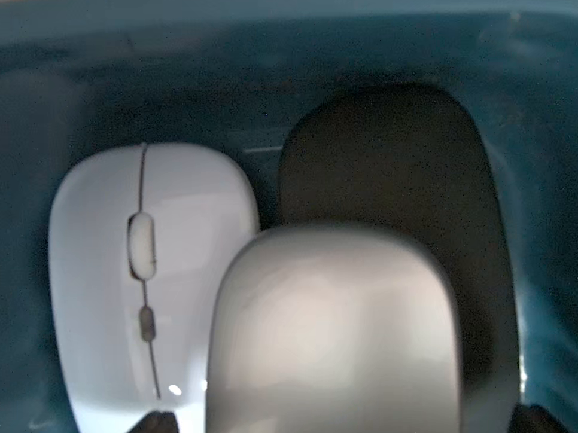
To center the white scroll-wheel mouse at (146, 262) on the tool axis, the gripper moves 4.8cm to the left and 3.0cm up.
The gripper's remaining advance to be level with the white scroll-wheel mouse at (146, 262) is 1.7cm.
